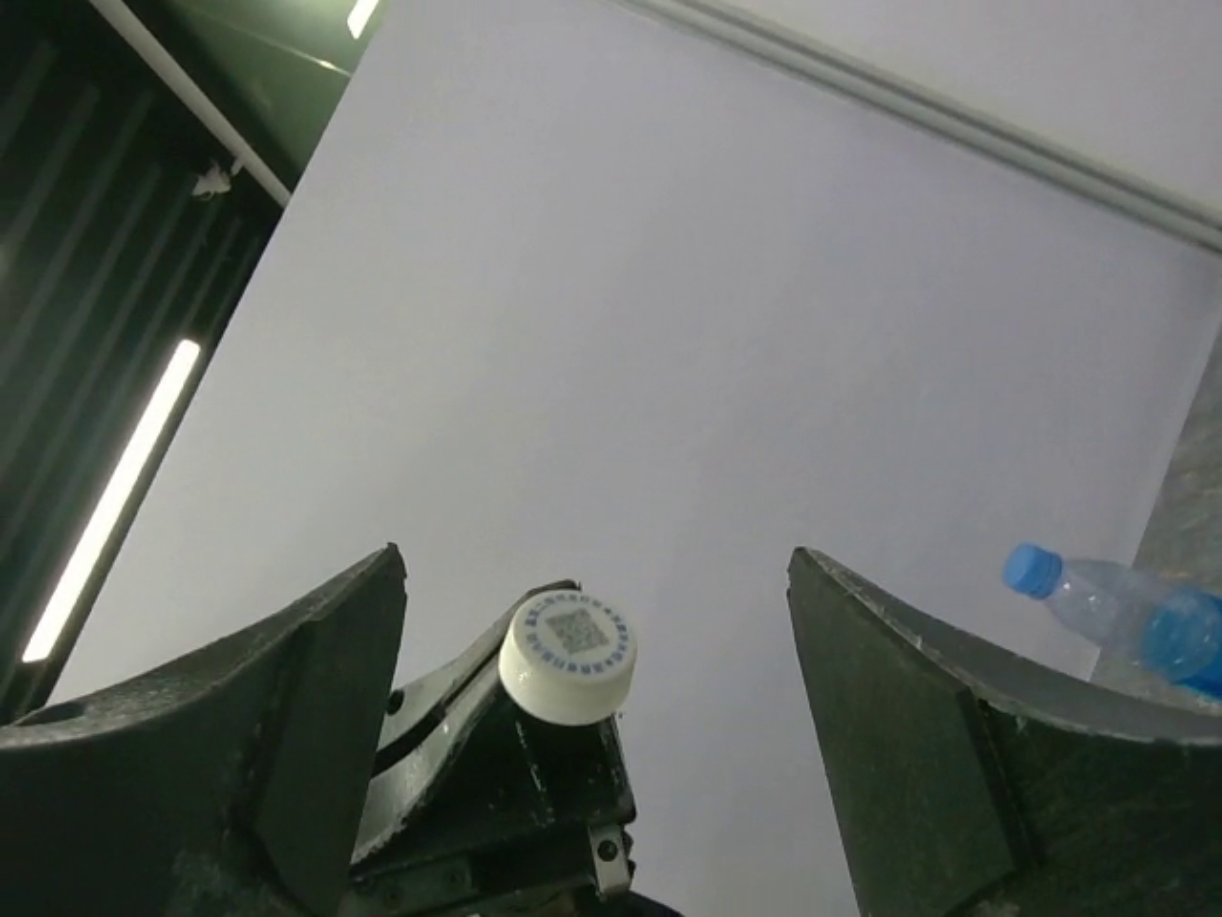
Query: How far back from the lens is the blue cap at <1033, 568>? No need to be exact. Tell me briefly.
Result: The depth of the blue cap at <1033, 568> is 47 centimetres.
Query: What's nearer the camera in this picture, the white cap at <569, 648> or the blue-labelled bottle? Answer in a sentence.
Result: Out of the white cap at <569, 648> and the blue-labelled bottle, closest to the camera is the white cap.
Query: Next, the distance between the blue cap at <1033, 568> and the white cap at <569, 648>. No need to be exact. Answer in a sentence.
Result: Taking depth into account, the blue cap at <1033, 568> and the white cap at <569, 648> are 41 centimetres apart.
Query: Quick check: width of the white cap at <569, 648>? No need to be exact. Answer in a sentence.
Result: A grasp on the white cap at <569, 648> requires a jaw opening of about 3 centimetres.
